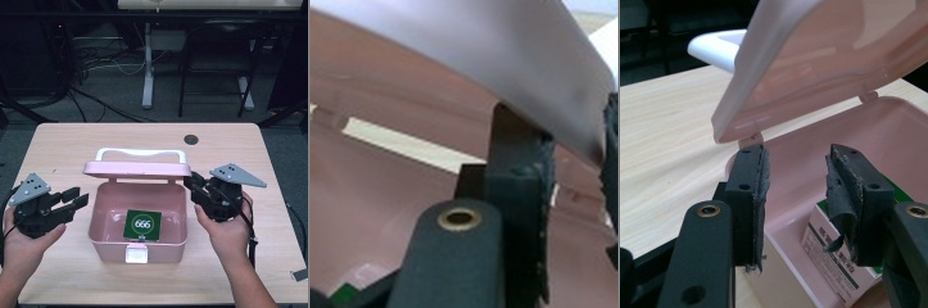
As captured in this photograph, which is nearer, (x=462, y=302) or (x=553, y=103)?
(x=462, y=302)

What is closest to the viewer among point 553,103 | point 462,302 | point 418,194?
point 462,302

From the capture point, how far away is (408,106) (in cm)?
23.3

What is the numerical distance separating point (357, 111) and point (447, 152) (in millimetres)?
179

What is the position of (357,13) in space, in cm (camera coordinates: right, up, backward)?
(-1.4, 1.8, -6.9)

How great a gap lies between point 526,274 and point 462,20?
1.48 inches

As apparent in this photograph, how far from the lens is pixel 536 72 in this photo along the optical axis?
8.6cm

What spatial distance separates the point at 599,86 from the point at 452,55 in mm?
45

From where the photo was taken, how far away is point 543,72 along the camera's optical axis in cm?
8.7

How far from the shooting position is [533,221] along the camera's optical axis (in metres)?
0.077

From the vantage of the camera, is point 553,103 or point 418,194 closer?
point 553,103

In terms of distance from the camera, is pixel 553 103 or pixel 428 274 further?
pixel 553 103

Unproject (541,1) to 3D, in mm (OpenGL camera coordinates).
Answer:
(13, 25, -84)

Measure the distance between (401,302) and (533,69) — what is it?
0.141 ft

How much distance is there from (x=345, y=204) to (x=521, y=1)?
0.264 metres

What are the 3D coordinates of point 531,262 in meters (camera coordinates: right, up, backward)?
(0.010, -0.015, -0.077)

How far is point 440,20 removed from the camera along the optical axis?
0.073 metres

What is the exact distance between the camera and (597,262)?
0.706 feet

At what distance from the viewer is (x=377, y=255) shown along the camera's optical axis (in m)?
0.367

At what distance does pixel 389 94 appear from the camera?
9.17 inches

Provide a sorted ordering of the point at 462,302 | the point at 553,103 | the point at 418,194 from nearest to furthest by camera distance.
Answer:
the point at 462,302 < the point at 553,103 < the point at 418,194

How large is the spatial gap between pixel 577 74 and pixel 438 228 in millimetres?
43

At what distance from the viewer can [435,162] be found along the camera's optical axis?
16.89 inches
